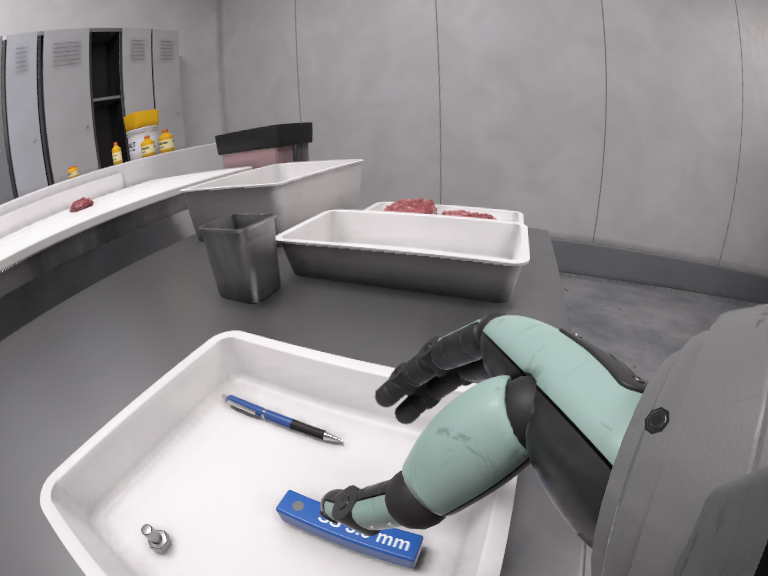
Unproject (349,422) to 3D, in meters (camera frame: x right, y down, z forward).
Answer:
(-0.031, 0.121, 0.295)

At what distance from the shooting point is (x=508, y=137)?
2077 mm

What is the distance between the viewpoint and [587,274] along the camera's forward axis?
7.258ft

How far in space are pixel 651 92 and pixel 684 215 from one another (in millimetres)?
892

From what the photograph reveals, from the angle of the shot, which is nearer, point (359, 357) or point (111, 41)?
point (359, 357)

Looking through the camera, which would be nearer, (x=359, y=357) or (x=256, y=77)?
(x=359, y=357)

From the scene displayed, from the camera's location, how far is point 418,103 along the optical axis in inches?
86.20

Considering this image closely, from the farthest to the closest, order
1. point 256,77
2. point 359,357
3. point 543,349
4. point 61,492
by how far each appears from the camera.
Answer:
point 256,77 → point 359,357 → point 61,492 → point 543,349

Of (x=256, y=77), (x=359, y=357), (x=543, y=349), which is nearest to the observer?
(x=543, y=349)

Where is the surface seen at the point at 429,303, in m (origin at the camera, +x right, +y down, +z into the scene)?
(0.066, 0.022, 0.498)

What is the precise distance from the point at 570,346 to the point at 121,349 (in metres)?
0.545

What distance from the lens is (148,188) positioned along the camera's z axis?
1138 mm

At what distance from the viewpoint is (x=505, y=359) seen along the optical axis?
0.286 feet

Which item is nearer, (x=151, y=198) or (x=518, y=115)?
(x=151, y=198)

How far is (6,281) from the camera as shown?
0.484 meters

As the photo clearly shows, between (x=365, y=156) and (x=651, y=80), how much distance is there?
218.6cm

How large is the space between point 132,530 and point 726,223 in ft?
10.375

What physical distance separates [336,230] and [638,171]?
2226 millimetres

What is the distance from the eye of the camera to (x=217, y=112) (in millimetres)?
2695

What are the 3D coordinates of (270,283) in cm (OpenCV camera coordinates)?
(-18.1, -0.7, 53.2)

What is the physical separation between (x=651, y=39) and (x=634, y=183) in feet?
3.444

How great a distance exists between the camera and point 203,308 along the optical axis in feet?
1.665

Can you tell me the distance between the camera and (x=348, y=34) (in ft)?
6.890
